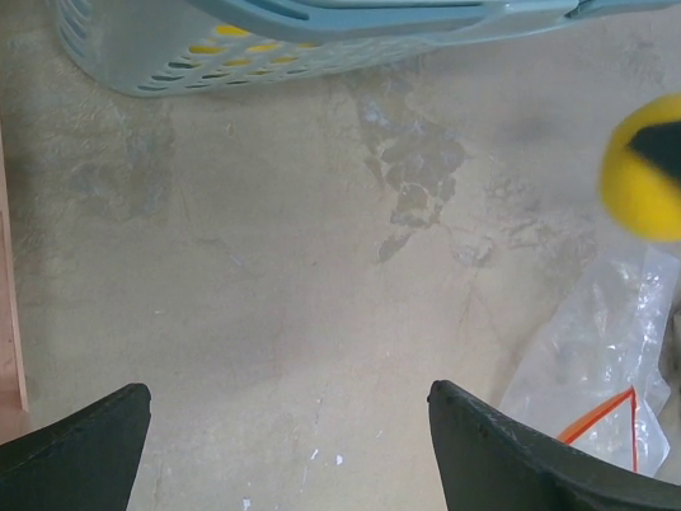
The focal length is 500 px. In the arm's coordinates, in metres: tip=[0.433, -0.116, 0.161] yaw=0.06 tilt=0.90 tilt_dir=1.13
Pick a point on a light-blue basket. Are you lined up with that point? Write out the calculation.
Light-blue basket: pixel (146, 47)
Where the gripper would land, going straight down: (161, 339)
Error right in the picture ≈ -0.026 m
Error up in the picture ≈ 0.116 m
Picture right, in the arm's axes = (cos(yaw), sin(yaw)) = (cos(0.06), sin(0.06)) = (0.998, 0.060)
Picture up, in the arm's axes = (-sin(yaw), cos(yaw)) = (-0.060, 0.998)
Move = error right * picture right + error up * picture up = -0.026 * (0.998, 0.060) + 0.116 * (-0.060, 0.998) = (-0.033, 0.114) m
Target = tip + move = (0.433, -0.116) + (-0.033, 0.114) = (0.400, -0.002) m
Distance to move = sqrt((-0.033)^2 + 0.114^2) = 0.119 m
Lined up (within 0.02 m)? 0.119 >= 0.02, so no
